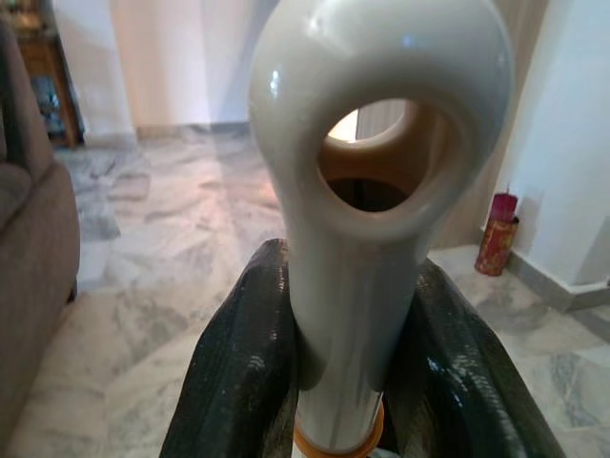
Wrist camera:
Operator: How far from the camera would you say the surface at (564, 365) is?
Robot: Close to 42.2 in.
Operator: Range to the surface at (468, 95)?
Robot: Close to 2.4 in.
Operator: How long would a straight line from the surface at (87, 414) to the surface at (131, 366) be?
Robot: Just about 5.7 in.
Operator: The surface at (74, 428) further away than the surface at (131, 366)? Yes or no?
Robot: no
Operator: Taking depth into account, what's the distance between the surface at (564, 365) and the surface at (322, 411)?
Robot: Estimated: 49.8 in.
